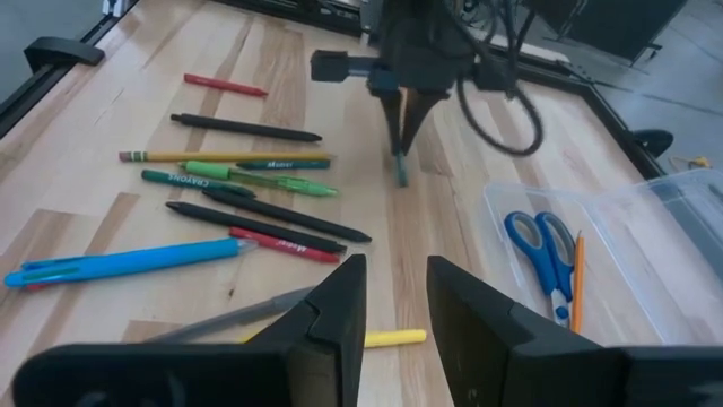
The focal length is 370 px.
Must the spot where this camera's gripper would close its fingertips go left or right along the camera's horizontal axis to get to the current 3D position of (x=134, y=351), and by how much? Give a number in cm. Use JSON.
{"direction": "left", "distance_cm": 3.3}

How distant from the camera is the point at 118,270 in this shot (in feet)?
0.783

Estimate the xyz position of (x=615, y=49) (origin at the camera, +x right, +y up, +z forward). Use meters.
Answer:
(2.433, 1.503, 3.506)

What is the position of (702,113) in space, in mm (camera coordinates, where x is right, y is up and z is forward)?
(3067, 828, 3292)

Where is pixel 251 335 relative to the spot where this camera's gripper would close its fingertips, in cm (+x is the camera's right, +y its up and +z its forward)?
(-8.4, -6.7, 13.2)

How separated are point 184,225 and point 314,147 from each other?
15.3 cm

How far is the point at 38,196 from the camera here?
267 millimetres

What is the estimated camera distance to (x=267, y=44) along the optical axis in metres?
0.493

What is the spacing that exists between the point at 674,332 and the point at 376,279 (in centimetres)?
29.4

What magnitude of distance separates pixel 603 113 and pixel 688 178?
10.51 inches

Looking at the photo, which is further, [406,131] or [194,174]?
[406,131]

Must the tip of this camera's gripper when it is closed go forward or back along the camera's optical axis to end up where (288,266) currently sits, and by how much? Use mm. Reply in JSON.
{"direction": "forward", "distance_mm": 174}

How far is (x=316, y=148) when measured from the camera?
38.2 cm

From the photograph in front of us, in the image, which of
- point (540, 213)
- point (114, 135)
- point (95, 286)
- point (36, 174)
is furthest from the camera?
point (540, 213)

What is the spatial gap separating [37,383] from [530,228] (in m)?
0.395

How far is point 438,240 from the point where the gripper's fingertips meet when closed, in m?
0.242

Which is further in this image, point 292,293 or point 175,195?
point 175,195

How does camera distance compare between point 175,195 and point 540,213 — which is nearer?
point 175,195

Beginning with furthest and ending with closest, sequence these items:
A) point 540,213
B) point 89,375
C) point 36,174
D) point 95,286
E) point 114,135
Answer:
1. point 540,213
2. point 114,135
3. point 36,174
4. point 95,286
5. point 89,375

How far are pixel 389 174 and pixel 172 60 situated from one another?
11.01 inches

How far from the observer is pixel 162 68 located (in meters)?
0.401

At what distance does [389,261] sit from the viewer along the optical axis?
0.312 meters

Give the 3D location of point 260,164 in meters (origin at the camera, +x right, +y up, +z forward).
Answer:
(-0.094, 0.037, 0.338)

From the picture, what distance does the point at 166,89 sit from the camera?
37.9 centimetres

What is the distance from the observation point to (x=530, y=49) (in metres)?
0.715

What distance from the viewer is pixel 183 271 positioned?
0.258 m

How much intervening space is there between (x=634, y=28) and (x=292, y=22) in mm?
4050
